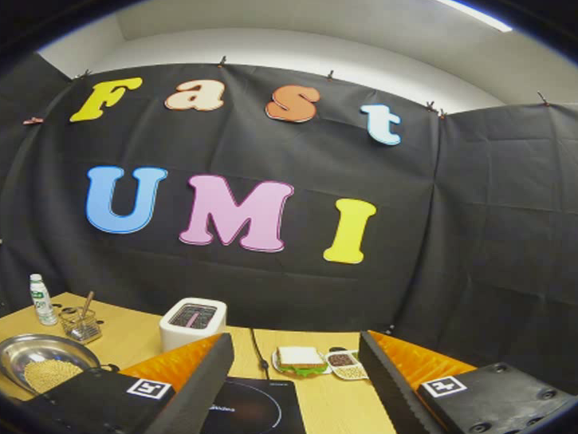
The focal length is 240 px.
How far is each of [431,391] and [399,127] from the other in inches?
42.50

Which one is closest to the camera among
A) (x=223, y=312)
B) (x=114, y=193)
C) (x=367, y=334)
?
(x=367, y=334)

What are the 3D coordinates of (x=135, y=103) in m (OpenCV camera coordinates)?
(-0.638, -0.589, 0.715)

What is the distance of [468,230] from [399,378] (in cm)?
91.6

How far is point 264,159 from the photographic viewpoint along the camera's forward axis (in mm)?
824

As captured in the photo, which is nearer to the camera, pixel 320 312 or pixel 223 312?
pixel 223 312

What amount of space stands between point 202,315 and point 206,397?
482mm

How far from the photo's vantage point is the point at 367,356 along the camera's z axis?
10.7 centimetres

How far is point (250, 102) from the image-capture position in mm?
827

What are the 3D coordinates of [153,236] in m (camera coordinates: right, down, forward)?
(-0.493, 0.061, 0.774)

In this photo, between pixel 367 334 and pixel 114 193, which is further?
pixel 114 193

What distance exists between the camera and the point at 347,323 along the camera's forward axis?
0.85 meters

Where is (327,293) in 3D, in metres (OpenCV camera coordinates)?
(0.140, 0.316, 0.837)

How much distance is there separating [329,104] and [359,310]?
0.95m

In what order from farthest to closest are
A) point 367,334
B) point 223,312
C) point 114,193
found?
point 114,193 > point 223,312 > point 367,334

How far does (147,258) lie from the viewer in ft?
2.52

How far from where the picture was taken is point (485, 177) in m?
0.68

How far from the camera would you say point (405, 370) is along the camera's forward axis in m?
0.07

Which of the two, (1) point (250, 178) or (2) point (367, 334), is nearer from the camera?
(2) point (367, 334)

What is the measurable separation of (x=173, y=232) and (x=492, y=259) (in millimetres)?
1151

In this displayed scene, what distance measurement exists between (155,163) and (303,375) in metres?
0.92

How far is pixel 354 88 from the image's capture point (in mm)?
882

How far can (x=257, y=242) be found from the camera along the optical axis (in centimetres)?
81.1
